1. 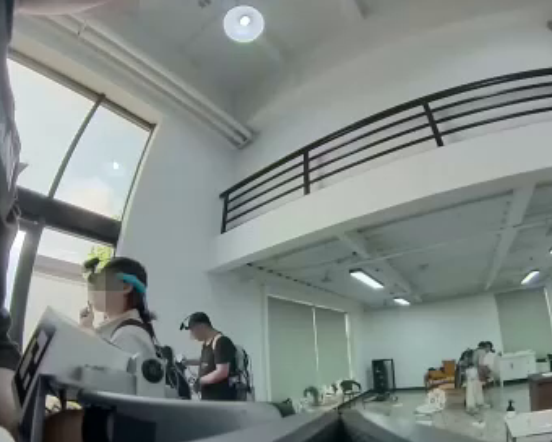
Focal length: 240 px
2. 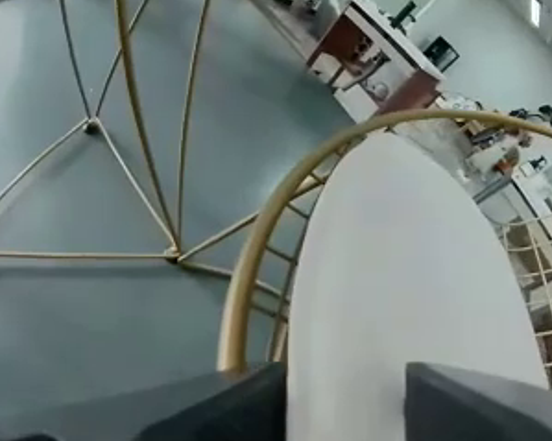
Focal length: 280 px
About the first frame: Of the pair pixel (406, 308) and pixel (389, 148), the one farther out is pixel (406, 308).
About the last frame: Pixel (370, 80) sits 1.6 m from the camera.
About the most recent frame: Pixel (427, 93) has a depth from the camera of 1.4 m.
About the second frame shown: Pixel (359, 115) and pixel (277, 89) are 0.5 m apart.
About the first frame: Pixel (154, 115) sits 3.8 m from the camera.
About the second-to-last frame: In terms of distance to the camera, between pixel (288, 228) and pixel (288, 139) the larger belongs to pixel (288, 139).
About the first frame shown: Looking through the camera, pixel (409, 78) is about 2.7 m away.
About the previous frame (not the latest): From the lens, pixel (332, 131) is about 3.2 m away.
